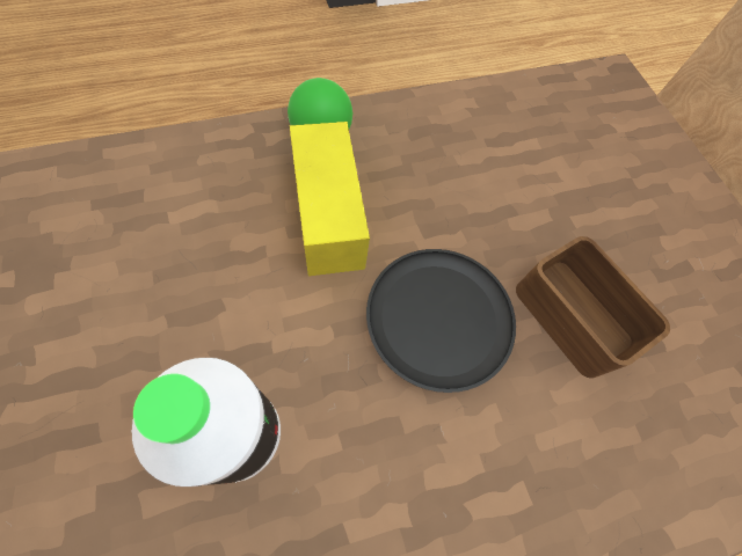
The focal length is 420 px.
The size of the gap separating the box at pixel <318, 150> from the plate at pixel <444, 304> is 1.5 centimeters.
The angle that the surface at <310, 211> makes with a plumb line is 90 degrees.
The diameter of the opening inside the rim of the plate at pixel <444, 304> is 12.5 centimeters.
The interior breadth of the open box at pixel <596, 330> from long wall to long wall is 5.7 centimeters.
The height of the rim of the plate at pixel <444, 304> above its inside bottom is 0.8 centimeters.
